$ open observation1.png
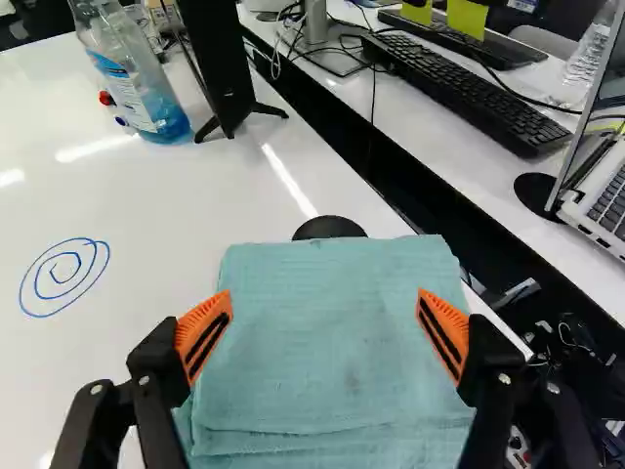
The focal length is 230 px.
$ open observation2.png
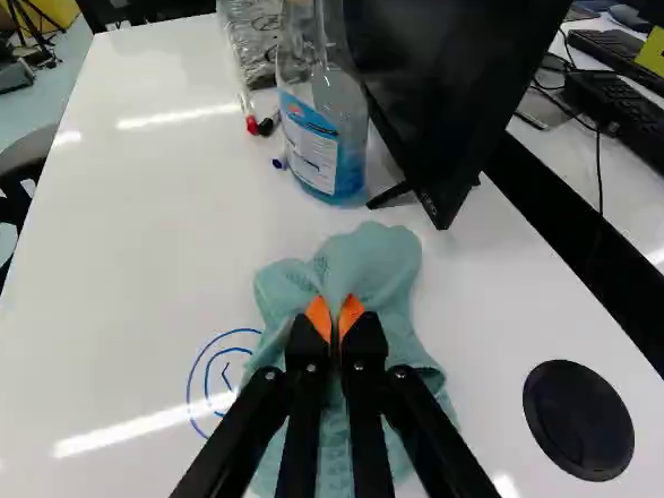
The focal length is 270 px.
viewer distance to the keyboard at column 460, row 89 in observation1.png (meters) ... 0.392
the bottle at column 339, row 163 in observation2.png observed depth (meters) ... 0.290
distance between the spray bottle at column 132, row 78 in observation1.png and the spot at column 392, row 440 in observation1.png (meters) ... 0.455
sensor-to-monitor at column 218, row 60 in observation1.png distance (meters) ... 0.244
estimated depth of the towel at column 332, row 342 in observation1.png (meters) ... 0.191
